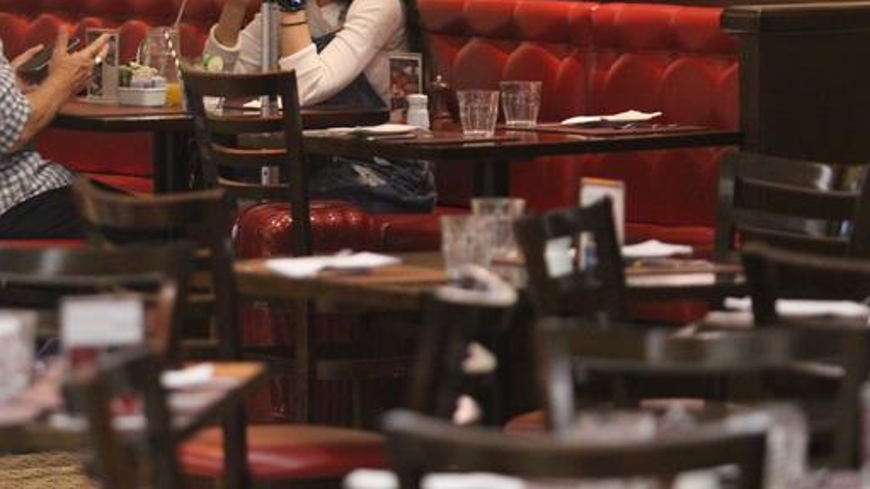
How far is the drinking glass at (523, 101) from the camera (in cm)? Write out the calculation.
Endpoints: (520, 80), (520, 127)
Physical size ≈ 12.2 cm
Size in pixels = 127 - 80 = 47 px
Focal length ≈ 5080 px
Distance = focal length · physical size / size in pixels = 5080 · 12.2 / 47 = 1318.6 cm
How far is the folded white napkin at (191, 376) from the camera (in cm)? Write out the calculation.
Endpoints: (161, 382), (215, 371)
Physical size ≈ 8.3 cm
Size in pixels = √((215 - 161)² + (382 - 371)²) = 55 px
Distance = focal length · physical size / size in pixels = 5080 · 8.3 / 55 = 766.6 cm
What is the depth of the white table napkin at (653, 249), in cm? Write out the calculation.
Endpoints: (621, 251), (692, 247)
Physical size ≈ 14.1 cm
Size in pixels = √((692 - 621)² + (251 - 247)²) = 71 px
Distance = focal length · physical size / size in pixels = 5080 · 14.1 / 71 = 1008.8 cm
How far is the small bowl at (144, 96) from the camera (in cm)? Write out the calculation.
Endpoints: (116, 98), (166, 97)
Physical size ≈ 13.6 cm
Size in pixels = √((166 - 116)² + (98 - 97)²) = 50 px
Distance = focal length · physical size / size in pixels = 5080 · 13.6 / 50 = 1381.8 cm
